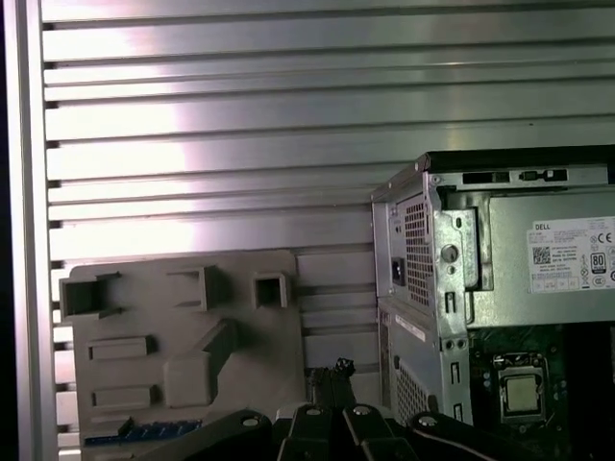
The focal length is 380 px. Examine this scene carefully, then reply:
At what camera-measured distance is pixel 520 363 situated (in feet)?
1.173

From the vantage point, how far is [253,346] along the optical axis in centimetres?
36.5

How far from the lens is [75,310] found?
0.334 meters

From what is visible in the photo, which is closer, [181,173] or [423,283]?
[423,283]

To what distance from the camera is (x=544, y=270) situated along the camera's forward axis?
0.726 feet

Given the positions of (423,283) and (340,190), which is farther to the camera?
(340,190)

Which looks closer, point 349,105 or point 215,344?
point 215,344

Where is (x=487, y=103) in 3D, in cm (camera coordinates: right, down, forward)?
(18.4, -13.5, 38.4)

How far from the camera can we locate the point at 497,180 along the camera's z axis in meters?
0.212

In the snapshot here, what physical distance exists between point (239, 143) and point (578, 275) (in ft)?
0.974

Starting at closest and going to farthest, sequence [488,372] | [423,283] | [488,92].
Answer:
[423,283], [488,372], [488,92]

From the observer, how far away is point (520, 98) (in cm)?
38.5

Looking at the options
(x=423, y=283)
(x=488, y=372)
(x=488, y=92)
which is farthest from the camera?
(x=488, y=92)

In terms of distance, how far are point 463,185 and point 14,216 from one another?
0.406m

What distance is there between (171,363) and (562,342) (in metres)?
0.355

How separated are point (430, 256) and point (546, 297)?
0.253 feet

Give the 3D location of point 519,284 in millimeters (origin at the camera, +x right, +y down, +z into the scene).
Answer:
(124, 29, 220)

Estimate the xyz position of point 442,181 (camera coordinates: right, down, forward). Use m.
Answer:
(0.076, -0.030, 0.212)

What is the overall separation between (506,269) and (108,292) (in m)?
0.341

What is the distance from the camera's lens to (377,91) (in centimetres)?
38.1

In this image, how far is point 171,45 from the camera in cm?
37.9

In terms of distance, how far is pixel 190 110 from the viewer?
37.7 centimetres

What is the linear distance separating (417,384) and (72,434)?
336mm
